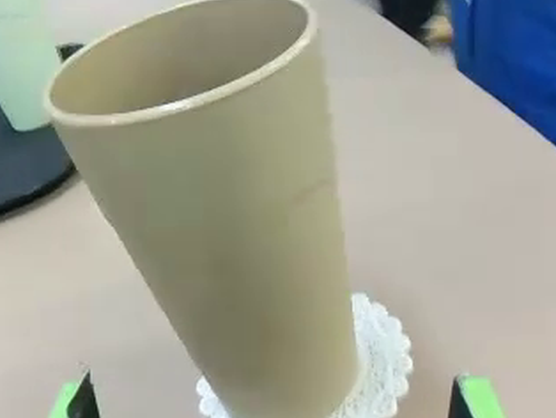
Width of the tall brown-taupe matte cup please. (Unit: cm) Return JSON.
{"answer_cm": 7.1}
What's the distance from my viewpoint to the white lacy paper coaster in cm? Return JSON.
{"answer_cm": 26.4}
